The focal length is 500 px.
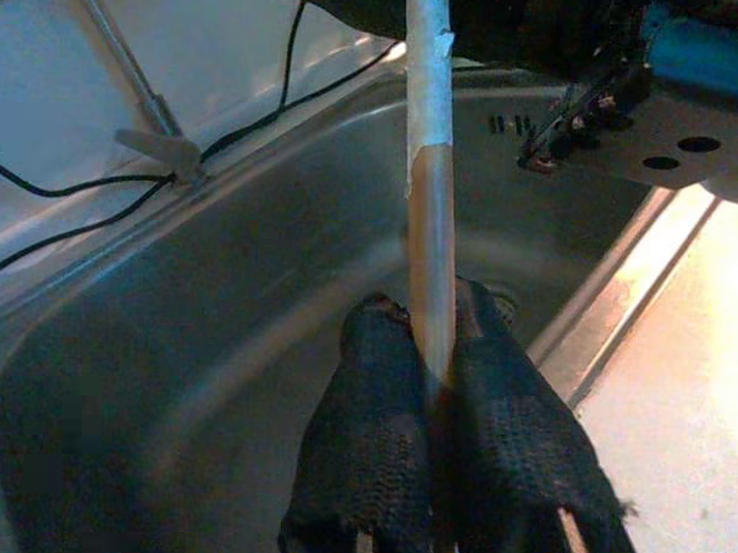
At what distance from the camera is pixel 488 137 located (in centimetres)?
48.3

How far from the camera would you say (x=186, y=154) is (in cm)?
45.4

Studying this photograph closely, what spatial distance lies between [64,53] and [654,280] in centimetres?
48.8

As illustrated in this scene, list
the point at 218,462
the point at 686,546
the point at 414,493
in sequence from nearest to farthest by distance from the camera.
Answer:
the point at 414,493
the point at 686,546
the point at 218,462

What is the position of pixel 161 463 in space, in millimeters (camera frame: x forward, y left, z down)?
(428, 179, 162)

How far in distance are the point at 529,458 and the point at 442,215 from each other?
0.04m

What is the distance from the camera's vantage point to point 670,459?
0.15 metres

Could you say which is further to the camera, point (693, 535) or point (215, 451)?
point (215, 451)

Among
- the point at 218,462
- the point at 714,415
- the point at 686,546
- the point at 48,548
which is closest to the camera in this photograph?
the point at 686,546

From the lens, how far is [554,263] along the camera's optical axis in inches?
19.59

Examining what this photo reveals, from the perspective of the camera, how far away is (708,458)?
0.484ft

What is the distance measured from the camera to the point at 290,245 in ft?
1.72

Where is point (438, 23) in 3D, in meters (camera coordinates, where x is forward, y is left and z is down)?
(0.093, -0.013, -0.048)

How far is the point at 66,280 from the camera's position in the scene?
41.5 cm

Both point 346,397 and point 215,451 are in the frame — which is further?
point 215,451

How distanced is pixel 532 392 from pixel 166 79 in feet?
1.75

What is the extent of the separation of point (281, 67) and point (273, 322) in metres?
0.30

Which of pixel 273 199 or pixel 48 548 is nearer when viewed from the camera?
pixel 48 548

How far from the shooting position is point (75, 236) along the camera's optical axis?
466mm

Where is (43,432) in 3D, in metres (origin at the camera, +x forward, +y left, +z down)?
(0.329, 0.217, 0.104)

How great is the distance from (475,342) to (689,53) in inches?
2.02

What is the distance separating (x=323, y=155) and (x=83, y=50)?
0.762 ft

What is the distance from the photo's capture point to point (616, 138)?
82mm
